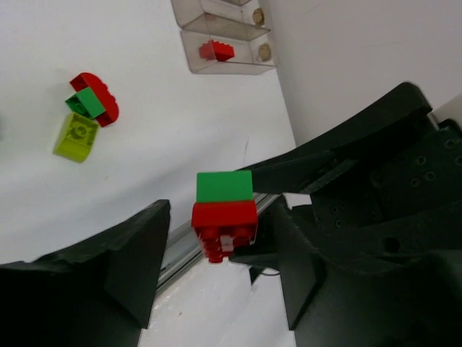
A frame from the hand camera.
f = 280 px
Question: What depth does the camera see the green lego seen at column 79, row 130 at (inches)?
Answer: Roughly 12.7 inches.

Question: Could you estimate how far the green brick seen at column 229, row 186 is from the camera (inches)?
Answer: The depth is 6.2 inches.

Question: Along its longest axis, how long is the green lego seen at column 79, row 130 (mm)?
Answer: It's 50 millimetres long.

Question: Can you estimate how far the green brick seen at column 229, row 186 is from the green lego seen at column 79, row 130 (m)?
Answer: Roughly 0.246 metres.

